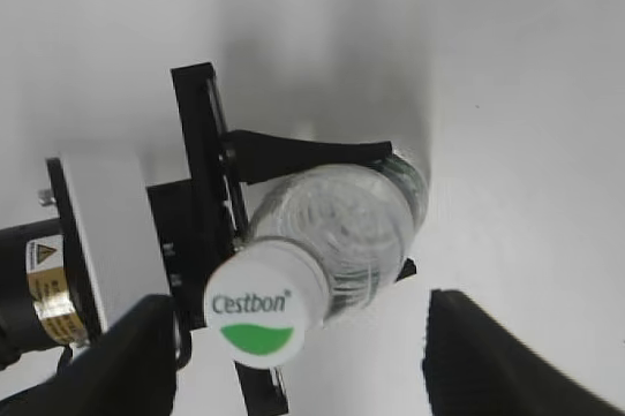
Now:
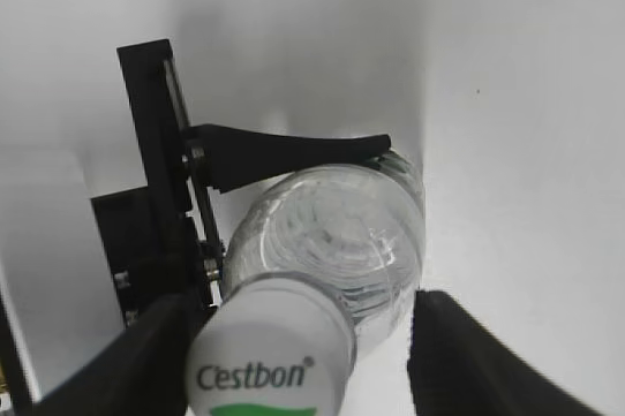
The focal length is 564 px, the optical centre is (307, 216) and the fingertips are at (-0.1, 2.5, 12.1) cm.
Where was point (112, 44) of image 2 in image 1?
[167, 62]
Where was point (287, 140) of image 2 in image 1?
[302, 144]
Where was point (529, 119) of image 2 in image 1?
[524, 129]
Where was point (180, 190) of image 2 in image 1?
[217, 183]
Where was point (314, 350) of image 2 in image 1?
[291, 286]
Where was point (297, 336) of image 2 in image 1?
[280, 275]
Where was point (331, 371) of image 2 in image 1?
[305, 302]
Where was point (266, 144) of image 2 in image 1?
[285, 147]
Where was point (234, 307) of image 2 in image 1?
[240, 256]
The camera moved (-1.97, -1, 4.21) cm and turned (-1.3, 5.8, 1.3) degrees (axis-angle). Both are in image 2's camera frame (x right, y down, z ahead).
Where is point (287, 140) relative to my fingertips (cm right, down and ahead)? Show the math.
In image 1: (302, 144)
Lens distortion: small
With the camera's turn undone = (302, 144) rotated by (1.3, -5.8, -1.3) degrees = (243, 131)
Parallax in x = 243 - 287 = -44 px
Pixels from centre = 243 - 307 = -64 px
Depth = (focal length * move right - pixels from centre * move ahead) / parallax = (564 * (-1.97) - (-64) * 4.21) / (-44) = (-1111.08 - (-269.44)) / (-44) = -841.64 / (-44) = 19.1 cm
Right of the camera = (x - centre x) * depth / focal length = (287 - 307) * 19.1 / 564 = -0.7 cm
Down from the camera = (y - centre y) * depth / focal length = (140 - 216) * 19.1 / 564 = -2.6 cm
Offset = (right, down, depth) - fingertips = (-0.7, -2.6, 19.1) - (-0.1, 2.5, 12.1) = (-0.6, -5.1, 7.0) cm
Would the fingertips close on that exact spot? no
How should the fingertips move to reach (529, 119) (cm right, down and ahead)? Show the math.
In image 1: (524, 129)
Lens distortion: small
With the camera's turn undone = (524, 129) rotated by (1.3, -5.8, -1.3) degrees = (459, 115)
Parallax in x = 459 - 529 = -70 px
Pixels from centre = 459 - 307 = 152 px
Depth = (focal length * move right - pixels from centre * move ahead) / parallax = (564 * (-1.97) - 152 * 4.21) / (-70) = (-1111.08 - 639.92) / (-70) = -1751 / (-70) = 25.0 cm
Right of the camera = (x - centre x) * depth / focal length = (529 - 307) * 25.0 / 564 = 9.8 cm
Down from the camera = (y - centre y) * depth / focal length = (119 - 216) * 25.0 / 564 = -4.3 cm
Offset = (right, down, depth) - fingertips = (9.8, -4.3, 25.0) - (-0.1, 2.5, 12.1) = (9.9, -6.8, 12.9) cm
Would the fingertips close on that exact spot? no
